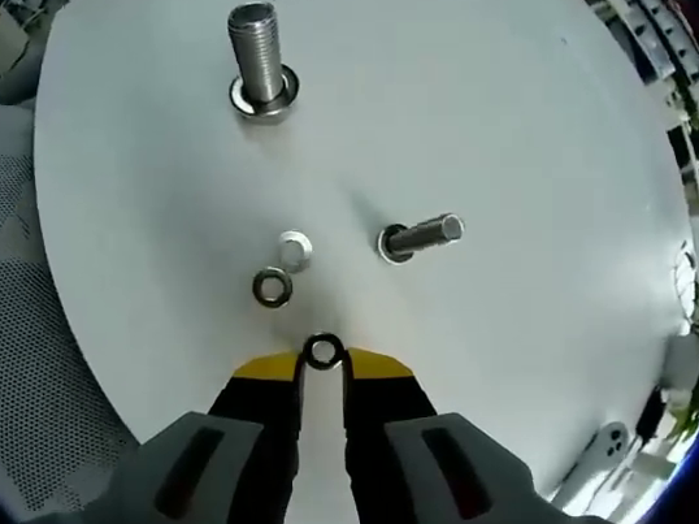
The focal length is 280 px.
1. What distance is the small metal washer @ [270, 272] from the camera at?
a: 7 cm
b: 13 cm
b
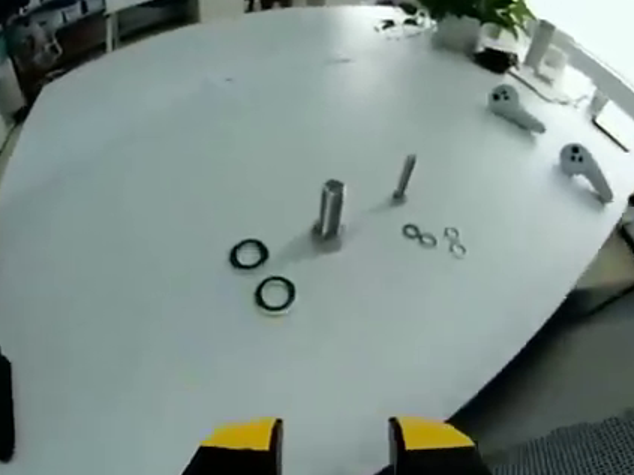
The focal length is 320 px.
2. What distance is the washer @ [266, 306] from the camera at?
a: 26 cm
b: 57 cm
a
